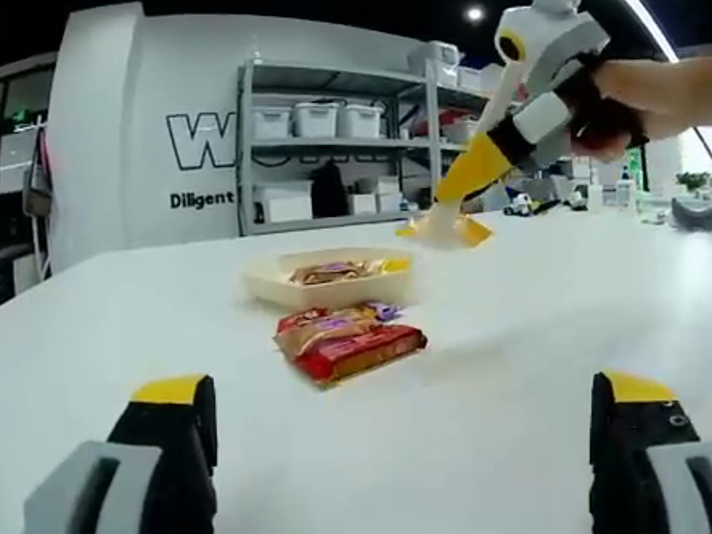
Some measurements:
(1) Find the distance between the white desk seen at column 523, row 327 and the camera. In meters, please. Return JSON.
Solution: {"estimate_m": 0.25}
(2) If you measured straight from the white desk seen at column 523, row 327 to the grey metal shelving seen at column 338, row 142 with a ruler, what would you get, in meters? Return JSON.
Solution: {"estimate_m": 2.15}
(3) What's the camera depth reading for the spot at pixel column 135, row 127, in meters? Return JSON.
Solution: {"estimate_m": 2.09}
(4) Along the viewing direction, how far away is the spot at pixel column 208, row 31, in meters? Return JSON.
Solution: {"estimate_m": 2.23}
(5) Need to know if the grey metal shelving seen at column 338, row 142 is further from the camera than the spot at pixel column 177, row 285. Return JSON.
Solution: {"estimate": true}
